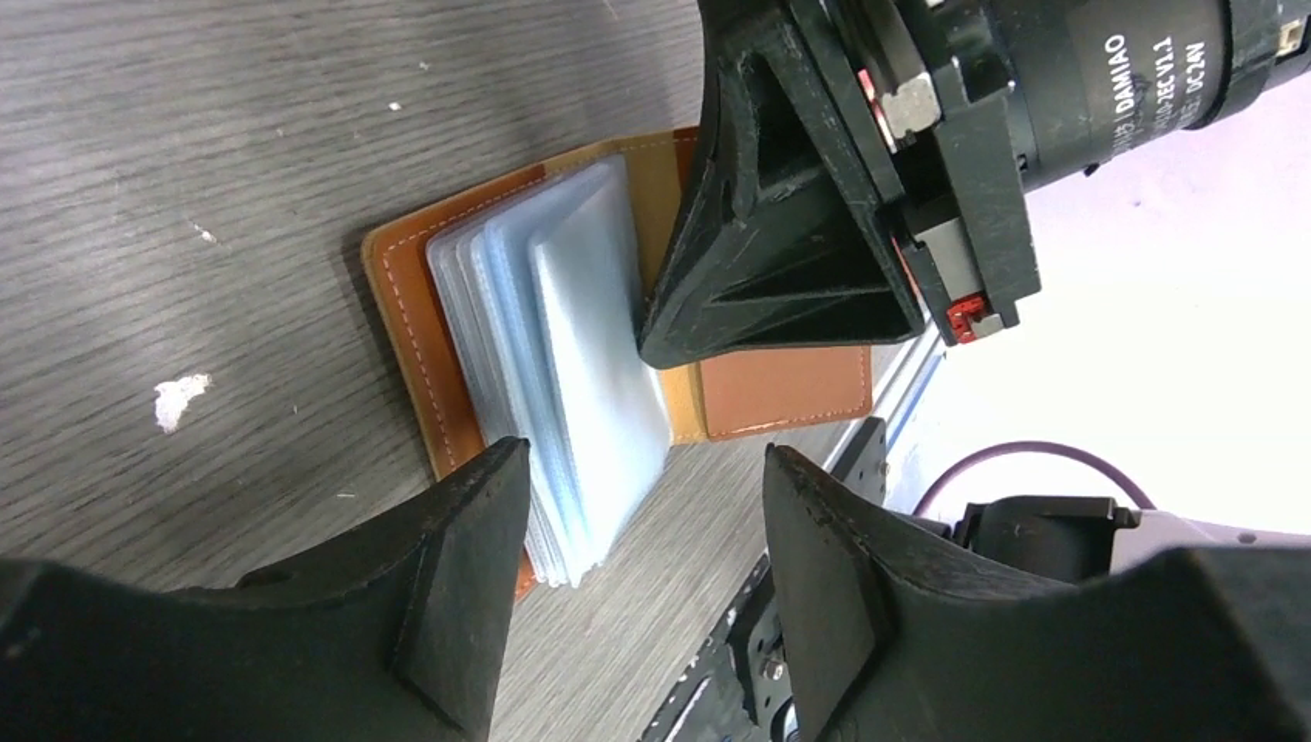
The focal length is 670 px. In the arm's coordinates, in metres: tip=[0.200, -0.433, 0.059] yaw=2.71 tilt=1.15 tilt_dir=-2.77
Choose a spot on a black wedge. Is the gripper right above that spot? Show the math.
Black wedge: pixel (775, 232)
Where the gripper would land: (574, 442)
Offset right in the picture ≈ 0.024 m
Offset up in the picture ≈ 0.049 m
Picture right, in the arm's axes = (cos(yaw), sin(yaw)) = (cos(2.71), sin(2.71)) = (-0.908, 0.418)
Picture up, in the arm's axes = (-sin(yaw), cos(yaw)) = (-0.418, -0.908)
Move = offset right × picture right + offset up × picture up = 0.024 × (-0.908, 0.418) + 0.049 × (-0.418, -0.908) = (-0.042, -0.034) m
New position = tip + move = (0.200, -0.433) + (-0.042, -0.034) = (0.158, -0.467) m
Distance to move = √((-0.042)² + (-0.034)²) = 0.054 m
Lined up (within 0.02 m)? 0.054 ≥ 0.02, so no
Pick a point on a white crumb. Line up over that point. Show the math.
White crumb: pixel (181, 399)
Where the gripper would land: (574, 442)
Offset right in the picture ≈ -0.073 m
Offset up in the picture ≈ 0.019 m
Picture right, in the arm's axes = (cos(yaw), sin(yaw)) = (cos(2.71), sin(2.71)) = (-0.908, 0.418)
Picture up, in the arm's axes = (-sin(yaw), cos(yaw)) = (-0.418, -0.908)
Move = offset right × picture right + offset up × picture up = -0.073 × (-0.908, 0.418) + 0.019 × (-0.418, -0.908) = (0.058, -0.048) m
New position = tip + move = (0.200, -0.433) + (0.058, -0.048) = (0.258, -0.481) m
Distance to move = √(0.058² + (-0.048)²) = 0.075 m
Lined up before the move (within 0.02 m)? 0.075 ≥ 0.02, so no
